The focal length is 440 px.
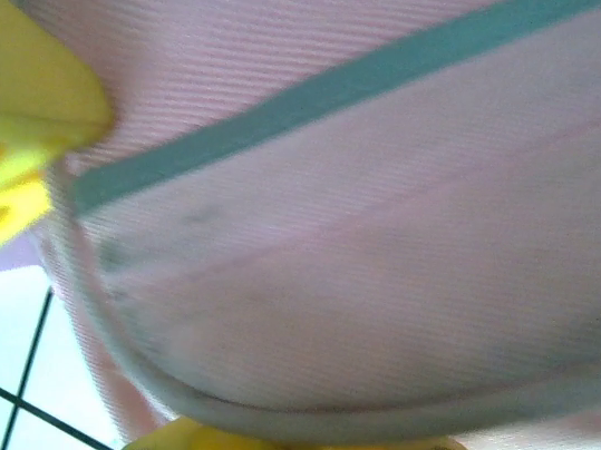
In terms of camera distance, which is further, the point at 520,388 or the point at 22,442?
the point at 22,442

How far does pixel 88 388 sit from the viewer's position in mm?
188

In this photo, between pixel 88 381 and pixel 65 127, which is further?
pixel 88 381

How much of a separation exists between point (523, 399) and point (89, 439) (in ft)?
0.624

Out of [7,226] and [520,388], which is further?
[7,226]

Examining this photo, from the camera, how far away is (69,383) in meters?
0.191

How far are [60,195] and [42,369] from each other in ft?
0.490

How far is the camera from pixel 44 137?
77mm

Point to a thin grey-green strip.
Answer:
[368,77]

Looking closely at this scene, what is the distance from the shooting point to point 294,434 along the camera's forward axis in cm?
6.7

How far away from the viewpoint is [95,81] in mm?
90

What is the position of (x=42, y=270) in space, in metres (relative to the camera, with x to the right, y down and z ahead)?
(-0.121, 0.021, 0.200)

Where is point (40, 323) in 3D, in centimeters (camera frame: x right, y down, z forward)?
(-12.2, 4.6, 19.8)

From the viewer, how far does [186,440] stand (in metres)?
0.066

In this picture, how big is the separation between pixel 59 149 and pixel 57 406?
0.160 m

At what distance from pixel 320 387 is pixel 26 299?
0.612 feet

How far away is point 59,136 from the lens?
0.079m

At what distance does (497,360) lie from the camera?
0.067 metres
